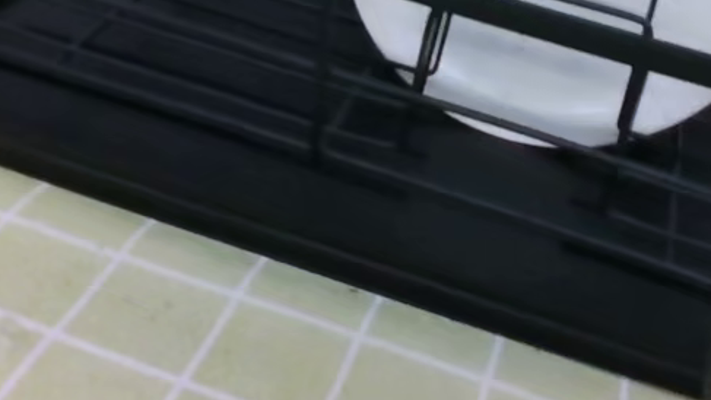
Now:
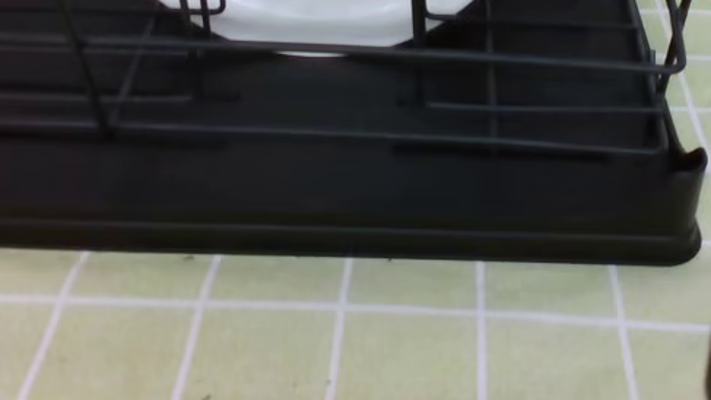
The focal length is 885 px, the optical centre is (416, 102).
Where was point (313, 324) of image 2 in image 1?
[457, 390]
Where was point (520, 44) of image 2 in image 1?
[704, 181]
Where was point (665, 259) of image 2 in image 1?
out of view
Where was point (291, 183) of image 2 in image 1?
[462, 249]
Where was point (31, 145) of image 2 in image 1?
[242, 147]
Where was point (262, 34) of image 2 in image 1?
[461, 104]
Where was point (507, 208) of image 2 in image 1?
[666, 336]
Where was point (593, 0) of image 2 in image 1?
out of view
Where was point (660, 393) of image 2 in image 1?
out of view
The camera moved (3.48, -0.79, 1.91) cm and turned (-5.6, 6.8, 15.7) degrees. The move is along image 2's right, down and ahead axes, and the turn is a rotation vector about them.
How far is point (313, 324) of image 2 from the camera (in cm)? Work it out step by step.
Same point in image 1: (457, 390)
Lens distortion: small
Corrected for the turn = (457, 390) rotated by (5.6, -6.8, -15.7) degrees = (416, 290)
Disparity in x = 416 - 313 = 103 px
Pixels from centre = 416 - 416 = 0 px
Depth = (focal length * move right - pixels from centre * move ahead) / disparity = (885 * 3.48 - 0 * 1.91) / 103 = (3079.8 - 0) / 103 = 3079.8 / 103 = 29.9 cm
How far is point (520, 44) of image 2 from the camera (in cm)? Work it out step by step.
Same point in image 1: (704, 181)
Lens distortion: small
Corrected for the turn = (704, 181) rotated by (5.6, -6.8, -15.7) degrees = (591, 30)
Disparity in x = 591 - 520 = 71 px
Pixels from centre = 591 - 416 = 175 px
Depth = (focal length * move right - pixels from centre * move ahead) / disparity = (885 * 3.48 - 175 * 1.91) / 71 = (3079.8 - 334.25) / 71 = 2745.55 / 71 = 38.7 cm
